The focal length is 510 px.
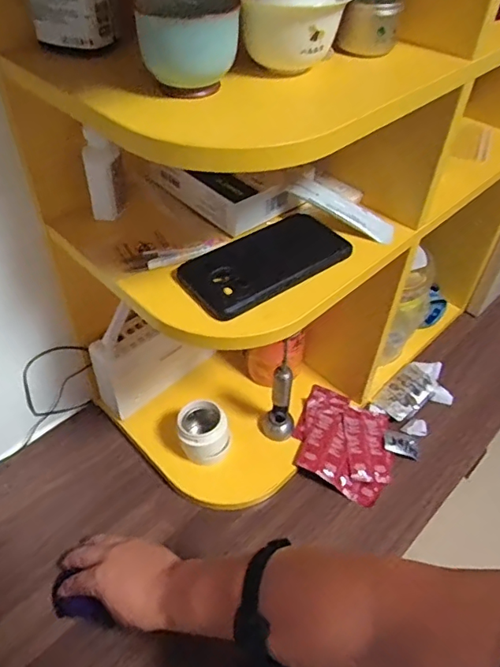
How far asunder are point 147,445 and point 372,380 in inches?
13.34

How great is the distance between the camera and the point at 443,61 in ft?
1.39

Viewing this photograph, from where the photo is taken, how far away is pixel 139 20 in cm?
32.3

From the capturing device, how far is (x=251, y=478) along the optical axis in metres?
0.69

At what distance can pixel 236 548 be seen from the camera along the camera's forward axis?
658 mm

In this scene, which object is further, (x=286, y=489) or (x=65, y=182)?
(x=286, y=489)

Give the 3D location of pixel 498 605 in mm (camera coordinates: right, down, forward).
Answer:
(140, 153, 310)

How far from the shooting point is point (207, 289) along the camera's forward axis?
456mm

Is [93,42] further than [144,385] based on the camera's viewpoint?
No

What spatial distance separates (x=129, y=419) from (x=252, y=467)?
0.604 ft

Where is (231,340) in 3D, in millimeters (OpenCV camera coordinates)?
(-16, 6, 430)

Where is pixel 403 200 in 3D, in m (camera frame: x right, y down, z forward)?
(0.163, -0.143, 0.547)

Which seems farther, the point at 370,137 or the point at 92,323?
the point at 92,323

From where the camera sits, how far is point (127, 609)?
518mm

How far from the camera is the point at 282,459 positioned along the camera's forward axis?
2.320 ft

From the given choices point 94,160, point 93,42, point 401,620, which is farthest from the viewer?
point 94,160

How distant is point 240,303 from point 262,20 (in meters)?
0.22

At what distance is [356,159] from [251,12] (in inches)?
9.22

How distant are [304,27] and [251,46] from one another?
0.04m

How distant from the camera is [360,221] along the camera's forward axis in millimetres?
521

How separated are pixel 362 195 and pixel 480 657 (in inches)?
16.58

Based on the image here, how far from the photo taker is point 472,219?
0.90m

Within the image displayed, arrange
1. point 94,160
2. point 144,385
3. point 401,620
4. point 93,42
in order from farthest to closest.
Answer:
1. point 144,385
2. point 94,160
3. point 93,42
4. point 401,620
